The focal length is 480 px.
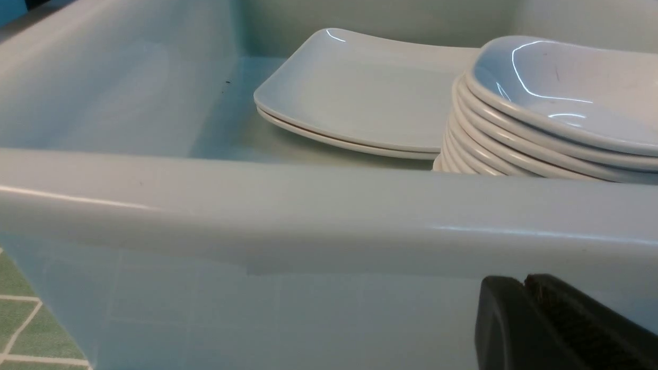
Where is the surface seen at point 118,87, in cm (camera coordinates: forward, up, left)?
(29.0, 5.9, 12.6)

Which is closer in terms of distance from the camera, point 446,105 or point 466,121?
point 466,121

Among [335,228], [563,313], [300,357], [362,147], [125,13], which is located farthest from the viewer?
[362,147]

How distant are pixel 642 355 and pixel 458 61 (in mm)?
500

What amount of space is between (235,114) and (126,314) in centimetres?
30.3

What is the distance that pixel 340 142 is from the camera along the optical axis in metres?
0.392

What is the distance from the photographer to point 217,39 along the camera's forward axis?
49.0 cm

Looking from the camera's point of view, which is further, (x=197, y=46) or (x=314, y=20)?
(x=314, y=20)

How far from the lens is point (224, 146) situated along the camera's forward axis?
42.3 cm

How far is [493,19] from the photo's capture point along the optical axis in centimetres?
55.8

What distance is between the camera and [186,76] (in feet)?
1.328

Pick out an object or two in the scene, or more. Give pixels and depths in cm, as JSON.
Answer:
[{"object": "dish", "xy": [564, 94], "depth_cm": 26.1}, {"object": "plate", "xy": [362, 94], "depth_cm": 48.5}]

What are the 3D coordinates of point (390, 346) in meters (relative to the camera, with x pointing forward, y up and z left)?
(0.180, -0.061, -0.023)

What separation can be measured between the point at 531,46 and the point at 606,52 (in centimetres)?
4.1

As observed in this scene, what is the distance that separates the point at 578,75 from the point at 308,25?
37.4cm

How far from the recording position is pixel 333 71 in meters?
0.520

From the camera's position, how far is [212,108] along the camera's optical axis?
46.7 centimetres

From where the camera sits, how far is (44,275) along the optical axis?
18.3 centimetres
